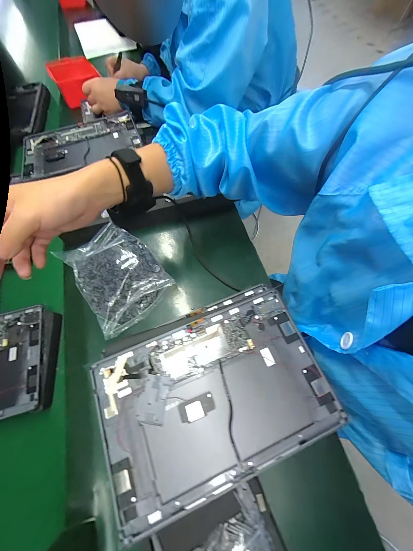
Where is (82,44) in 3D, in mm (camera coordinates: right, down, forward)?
(-485, -907, 792)

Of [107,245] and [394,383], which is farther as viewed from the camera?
[107,245]

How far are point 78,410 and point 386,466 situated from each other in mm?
408

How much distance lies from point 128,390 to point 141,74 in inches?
32.07

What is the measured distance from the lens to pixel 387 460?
0.675 ft

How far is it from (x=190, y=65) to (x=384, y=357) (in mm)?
566

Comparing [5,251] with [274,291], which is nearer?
[5,251]

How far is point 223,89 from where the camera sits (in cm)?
40.4

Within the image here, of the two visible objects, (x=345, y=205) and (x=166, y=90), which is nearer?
(x=345, y=205)

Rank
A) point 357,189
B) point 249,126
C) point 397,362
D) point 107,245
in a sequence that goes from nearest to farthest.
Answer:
point 397,362 → point 357,189 → point 249,126 → point 107,245

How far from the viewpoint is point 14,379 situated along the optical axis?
31.8cm

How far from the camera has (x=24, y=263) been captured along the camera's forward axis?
23.2cm

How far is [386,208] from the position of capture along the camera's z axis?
15.7cm

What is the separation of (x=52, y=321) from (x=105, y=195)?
0.268 metres

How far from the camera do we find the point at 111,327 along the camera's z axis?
0.356m

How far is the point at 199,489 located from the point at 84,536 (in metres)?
0.190

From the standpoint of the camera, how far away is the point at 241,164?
270 millimetres

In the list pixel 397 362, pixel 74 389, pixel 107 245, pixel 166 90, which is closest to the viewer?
pixel 397 362

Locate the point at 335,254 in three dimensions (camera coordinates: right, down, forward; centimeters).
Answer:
(14.3, -2.4, 22.4)

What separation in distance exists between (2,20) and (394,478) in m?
2.602

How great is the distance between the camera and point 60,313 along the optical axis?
1.244 ft

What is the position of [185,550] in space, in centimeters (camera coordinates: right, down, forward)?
(-2.6, 33.6, 24.7)

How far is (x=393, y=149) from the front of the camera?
6.43 inches
